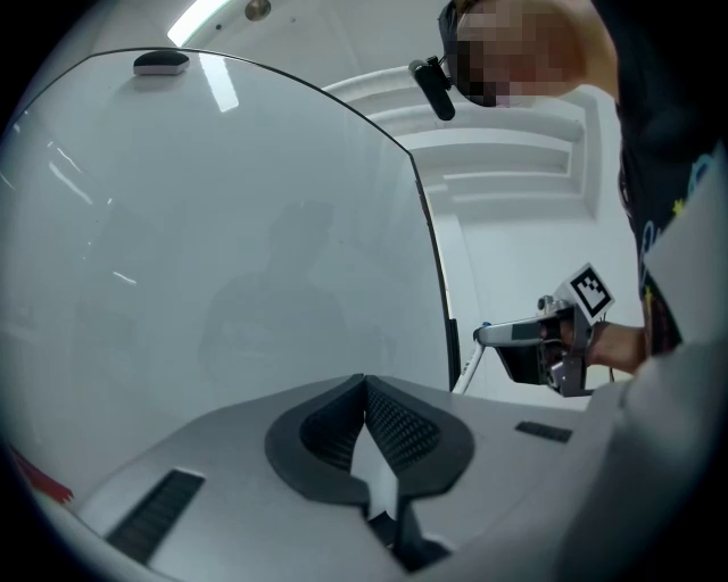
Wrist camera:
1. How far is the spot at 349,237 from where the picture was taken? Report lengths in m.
Depth: 0.235 m.
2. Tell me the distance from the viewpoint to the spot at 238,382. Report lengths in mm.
Maybe 118 mm.
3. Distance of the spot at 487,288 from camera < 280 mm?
no
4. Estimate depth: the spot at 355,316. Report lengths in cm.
About 21.0 cm.
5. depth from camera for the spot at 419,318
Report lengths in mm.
Roughly 292 mm.
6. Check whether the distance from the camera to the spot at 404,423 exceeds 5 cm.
yes
